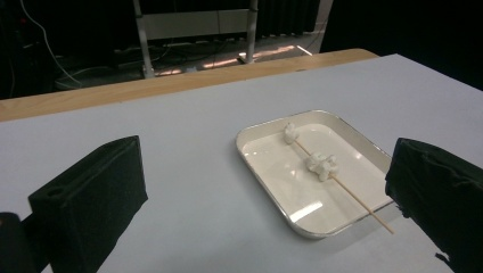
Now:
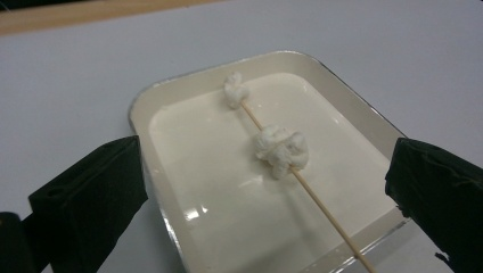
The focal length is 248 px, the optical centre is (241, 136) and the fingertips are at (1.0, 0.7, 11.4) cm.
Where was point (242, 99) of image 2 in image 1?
[295, 138]
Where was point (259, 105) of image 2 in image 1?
[305, 141]
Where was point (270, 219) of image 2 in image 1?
[321, 201]
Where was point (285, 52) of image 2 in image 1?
[318, 111]
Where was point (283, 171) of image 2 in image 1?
[325, 176]
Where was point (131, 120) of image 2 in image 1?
[237, 147]
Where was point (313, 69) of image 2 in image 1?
[335, 122]
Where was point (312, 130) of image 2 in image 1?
[338, 156]
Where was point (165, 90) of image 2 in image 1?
[252, 131]
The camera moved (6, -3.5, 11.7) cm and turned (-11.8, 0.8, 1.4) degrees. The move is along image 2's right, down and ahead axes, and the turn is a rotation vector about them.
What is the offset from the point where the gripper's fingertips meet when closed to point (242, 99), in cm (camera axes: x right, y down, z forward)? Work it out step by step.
Same point in image 1: (295, 138)
Lens distortion: small
Corrected for the turn = (295, 138) rotated by (11.8, -0.8, -1.4) degrees = (292, 85)
Disparity in x = 292 - 242 = 50 px
Pixels from centre = 292 - 241 = 51 px
Depth = (focal length * move right - pixels from centre * move ahead) / disparity = (248 * 6 - 51 * 11.7) / 50 = (1488 - 596.7) / 50 = 891.3 / 50 = 17.8 cm
Right of the camera = (x - centre x) * depth / focal length = (242 - 241) * 17.8 / 248 = 0.1 cm
Down from the camera = (y - centre y) * depth / focal length = (99 - 136) * 17.8 / 248 = -2.7 cm
From the fingertips = (right, down, depth) - fingertips = (0.1, -2.7, 17.8) - (1.0, 0.7, 11.4) = (-0.9, -3.4, 6.4) cm
Is that point where the fingertips would close? no
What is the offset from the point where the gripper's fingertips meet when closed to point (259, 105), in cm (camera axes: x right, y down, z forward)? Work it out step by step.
Same point in image 1: (305, 141)
Lens distortion: small
Corrected for the turn = (305, 141) rotated by (11.8, -0.8, -1.4) degrees = (302, 88)
Disparity in x = 302 - 259 = 43 px
Pixels from centre = 302 - 241 = 61 px
Depth = (focal length * move right - pixels from centre * move ahead) / disparity = (248 * 6 - 61 * 11.7) / 43 = (1488 - 713.7) / 43 = 774.3 / 43 = 18.0 cm
Right of the camera = (x - centre x) * depth / focal length = (259 - 241) * 18.0 / 248 = 1.3 cm
Down from the camera = (y - centre y) * depth / focal length = (105 - 136) * 18.0 / 248 = -2.2 cm
From the fingertips = (right, down, depth) - fingertips = (1.3, -2.2, 18.0) - (1.0, 0.7, 11.4) = (0.3, -2.9, 6.6) cm
Is that point where the fingertips would close? no
